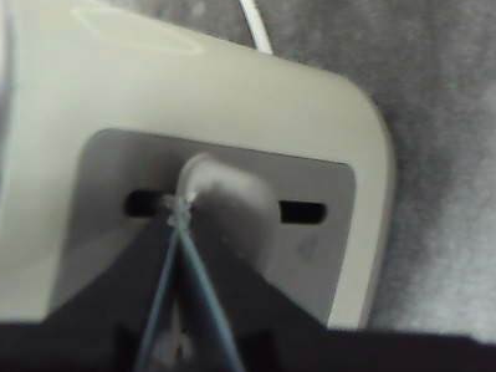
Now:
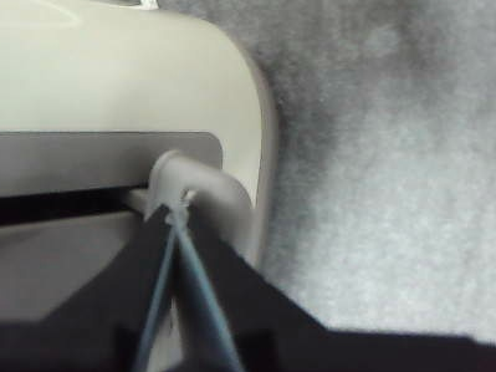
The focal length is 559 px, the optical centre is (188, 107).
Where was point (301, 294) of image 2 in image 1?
[412, 323]
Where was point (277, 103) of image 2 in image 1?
[396, 147]
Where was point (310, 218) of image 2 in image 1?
[424, 253]
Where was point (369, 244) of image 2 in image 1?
[483, 277]
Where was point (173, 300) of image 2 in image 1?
on the gripper
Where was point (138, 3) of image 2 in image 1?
[258, 51]
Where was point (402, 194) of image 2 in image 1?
out of view
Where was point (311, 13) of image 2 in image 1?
[429, 70]
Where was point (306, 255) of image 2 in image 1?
[418, 287]
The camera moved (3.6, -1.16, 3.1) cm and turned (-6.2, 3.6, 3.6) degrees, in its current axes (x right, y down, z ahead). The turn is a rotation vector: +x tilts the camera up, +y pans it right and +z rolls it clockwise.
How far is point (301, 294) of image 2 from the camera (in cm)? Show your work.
In image 1: (412, 323)
Lens distortion: small
With the camera's turn undone = (412, 323) rotated by (6.2, -3.6, -3.6) degrees = (376, 240)
Shift in x = 376 - 301 = 75 px
Pixels from centre = 376 - 188 = 188 px
Depth = (focal length * move right - pixels from centre * move ahead) / shift = (559 * 3.6 - 188 * 3.1) / 75 = (2012.4 - 582.8) / 75 = 1429.6 / 75 = 19.1 cm
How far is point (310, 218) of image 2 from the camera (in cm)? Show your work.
In image 1: (424, 253)
Lens distortion: small
With the camera's turn undone = (424, 253) rotated by (6.2, -3.6, -3.6) degrees = (386, 174)
Shift in x = 386 - 310 = 76 px
Pixels from centre = 386 - 188 = 198 px
Depth = (focal length * move right - pixels from centre * move ahead) / shift = (559 * 3.6 - 198 * 3.1) / 76 = (2012.4 - 613.8) / 76 = 1398.6 / 76 = 18.4 cm
